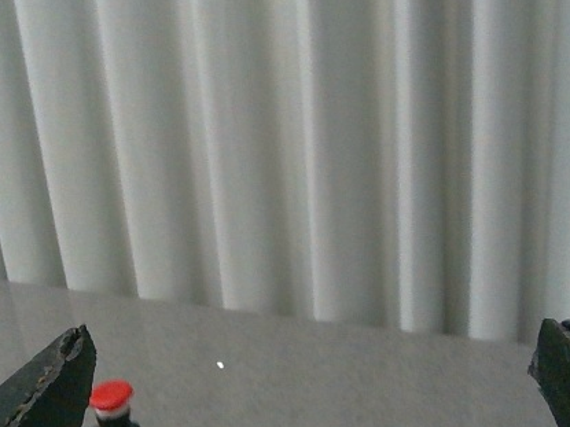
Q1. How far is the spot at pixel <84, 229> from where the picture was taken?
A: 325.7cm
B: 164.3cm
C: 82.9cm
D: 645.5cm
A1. C

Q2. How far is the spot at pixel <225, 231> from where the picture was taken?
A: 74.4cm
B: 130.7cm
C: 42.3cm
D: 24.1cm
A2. A

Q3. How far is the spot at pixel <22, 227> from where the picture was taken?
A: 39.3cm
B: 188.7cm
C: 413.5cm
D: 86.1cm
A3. D

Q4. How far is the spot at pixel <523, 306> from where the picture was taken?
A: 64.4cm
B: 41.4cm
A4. A

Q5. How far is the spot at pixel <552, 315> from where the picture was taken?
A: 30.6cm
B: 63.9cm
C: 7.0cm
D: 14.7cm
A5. B

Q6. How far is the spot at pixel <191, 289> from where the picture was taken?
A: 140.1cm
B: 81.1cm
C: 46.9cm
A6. B

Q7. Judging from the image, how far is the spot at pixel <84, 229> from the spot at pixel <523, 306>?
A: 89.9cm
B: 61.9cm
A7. B

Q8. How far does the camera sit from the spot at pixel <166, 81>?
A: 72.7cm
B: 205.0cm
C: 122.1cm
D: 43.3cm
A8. A

